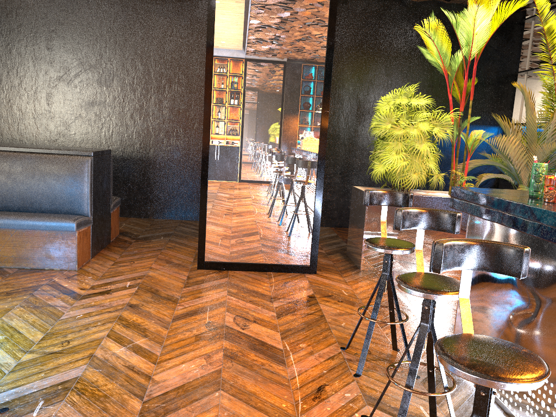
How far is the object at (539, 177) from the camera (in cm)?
271.5
